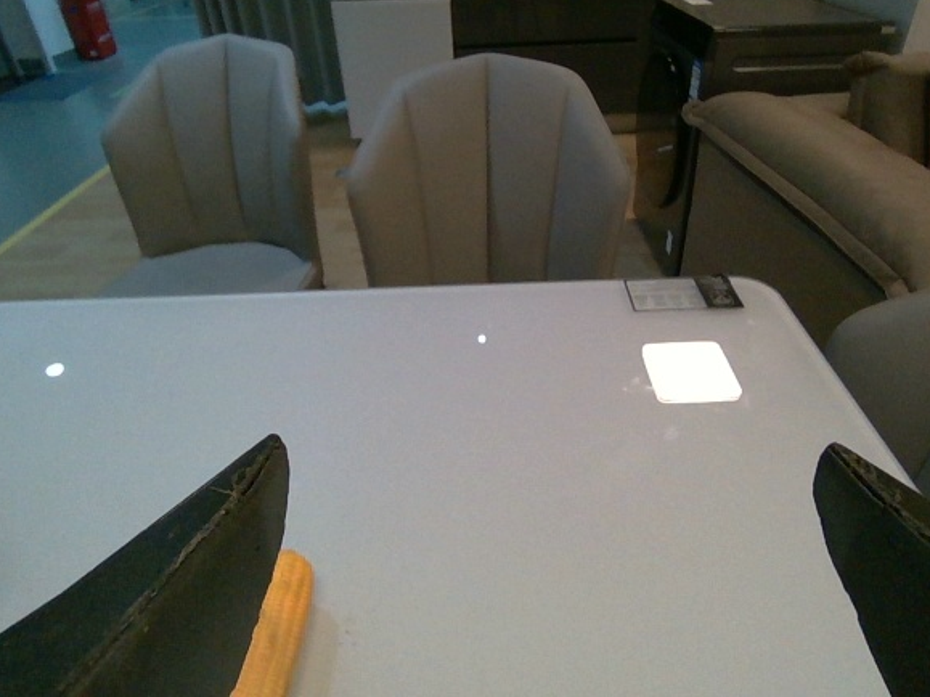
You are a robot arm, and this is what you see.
Operator: Before grasping the corn, what lateral and vertical alignment move is needed?
Robot: Just 14.6 centimeters to the left and 29.9 centimeters down.
Operator: Determine the axial distance between the fingertips and the corn.
Robot: Close to 16.8 centimeters.
